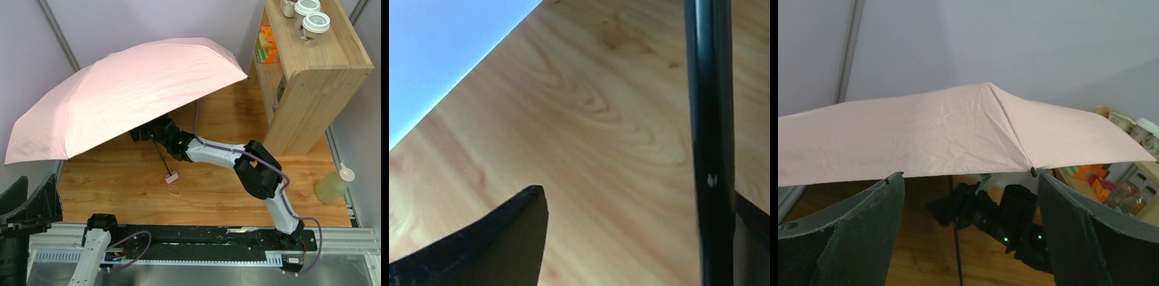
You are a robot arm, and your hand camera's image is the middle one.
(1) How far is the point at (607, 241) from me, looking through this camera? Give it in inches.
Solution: 12.7 inches
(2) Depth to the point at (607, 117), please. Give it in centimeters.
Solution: 37.3 centimeters
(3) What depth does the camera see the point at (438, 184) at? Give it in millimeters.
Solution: 413 millimeters
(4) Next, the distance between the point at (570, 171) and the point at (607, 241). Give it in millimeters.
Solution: 68 millimeters
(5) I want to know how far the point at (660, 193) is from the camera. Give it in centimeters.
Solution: 32.2 centimeters
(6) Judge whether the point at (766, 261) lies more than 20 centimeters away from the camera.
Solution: No
